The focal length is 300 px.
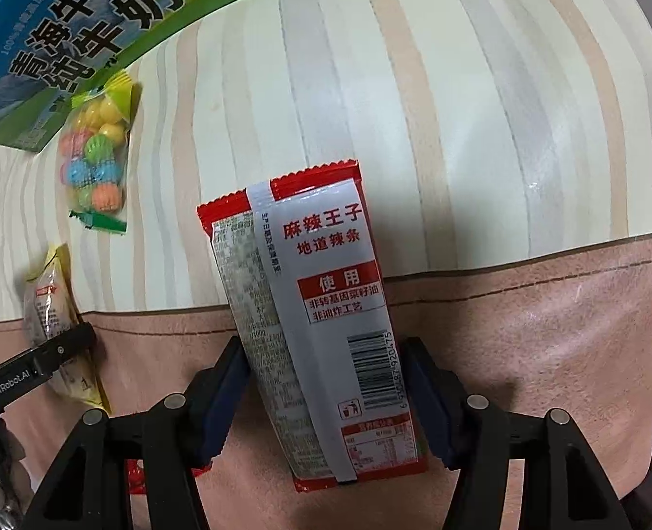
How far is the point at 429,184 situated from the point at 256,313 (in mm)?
75

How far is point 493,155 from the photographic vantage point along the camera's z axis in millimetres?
86

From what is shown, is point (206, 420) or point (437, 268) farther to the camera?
point (437, 268)

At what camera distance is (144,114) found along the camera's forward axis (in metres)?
0.125

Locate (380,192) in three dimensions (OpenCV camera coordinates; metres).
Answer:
(0.019, -0.025, 0.101)

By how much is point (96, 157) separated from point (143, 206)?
49 millimetres

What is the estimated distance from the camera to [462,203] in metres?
0.094

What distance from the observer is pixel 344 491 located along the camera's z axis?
126mm

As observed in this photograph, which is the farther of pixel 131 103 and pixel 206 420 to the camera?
pixel 131 103

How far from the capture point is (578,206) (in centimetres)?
8.0

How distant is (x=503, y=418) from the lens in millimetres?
63

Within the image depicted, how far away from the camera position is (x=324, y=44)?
3.68 inches

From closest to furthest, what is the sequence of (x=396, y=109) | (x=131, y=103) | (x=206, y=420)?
(x=206, y=420) < (x=396, y=109) < (x=131, y=103)

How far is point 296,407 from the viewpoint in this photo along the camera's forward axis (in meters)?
0.107

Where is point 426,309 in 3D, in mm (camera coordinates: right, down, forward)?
(38, 17, 107)

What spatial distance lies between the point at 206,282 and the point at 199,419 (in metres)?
0.068

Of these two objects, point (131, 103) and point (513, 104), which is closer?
point (513, 104)

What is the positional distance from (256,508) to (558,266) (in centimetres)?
21.7

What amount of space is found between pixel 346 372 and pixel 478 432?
52mm

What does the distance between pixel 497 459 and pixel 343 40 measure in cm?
14.4

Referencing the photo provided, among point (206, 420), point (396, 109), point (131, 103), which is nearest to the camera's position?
point (206, 420)

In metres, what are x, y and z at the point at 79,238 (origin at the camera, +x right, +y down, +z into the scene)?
(-0.156, -0.016, 0.140)

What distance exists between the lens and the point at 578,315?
8.9 cm
